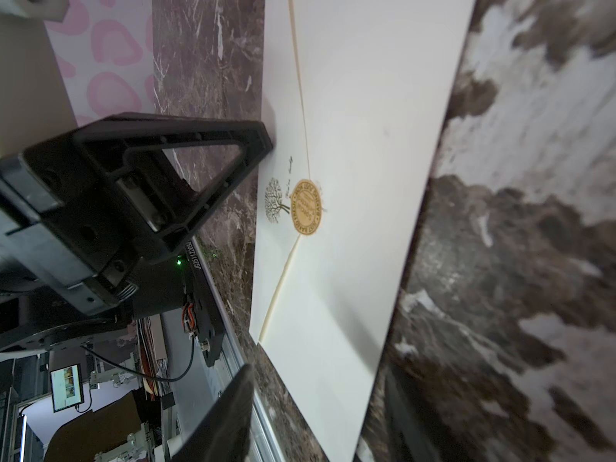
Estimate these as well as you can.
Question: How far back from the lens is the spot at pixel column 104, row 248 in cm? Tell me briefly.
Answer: I'd say 11.9 cm.

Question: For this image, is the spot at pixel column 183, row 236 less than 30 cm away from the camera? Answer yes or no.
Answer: Yes.

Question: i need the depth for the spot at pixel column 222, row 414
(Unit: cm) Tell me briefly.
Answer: The camera is 7.1 cm from the spot at pixel column 222, row 414.

